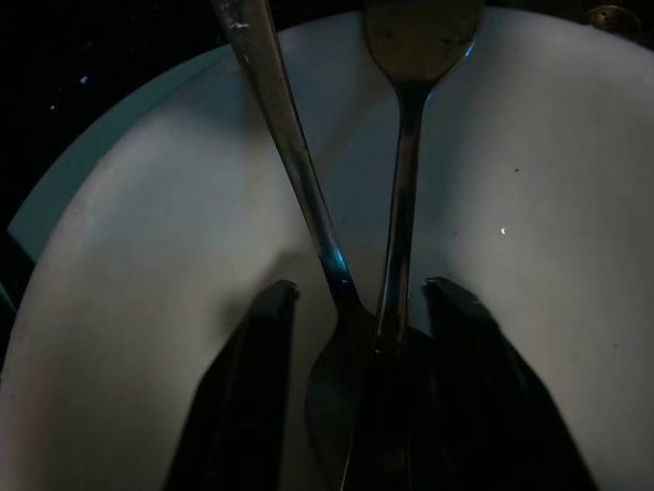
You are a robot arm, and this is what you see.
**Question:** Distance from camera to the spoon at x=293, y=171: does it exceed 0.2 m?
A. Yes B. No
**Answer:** B. No

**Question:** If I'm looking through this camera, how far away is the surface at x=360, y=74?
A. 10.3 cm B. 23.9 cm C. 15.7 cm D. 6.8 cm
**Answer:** A. 10.3 cm

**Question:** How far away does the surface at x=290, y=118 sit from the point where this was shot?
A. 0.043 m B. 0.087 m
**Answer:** B. 0.087 m

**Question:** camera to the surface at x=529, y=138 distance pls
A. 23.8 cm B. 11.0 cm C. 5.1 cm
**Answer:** B. 11.0 cm

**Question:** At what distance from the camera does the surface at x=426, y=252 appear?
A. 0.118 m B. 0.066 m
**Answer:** A. 0.118 m

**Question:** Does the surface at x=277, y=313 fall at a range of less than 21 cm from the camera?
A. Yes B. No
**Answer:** A. Yes

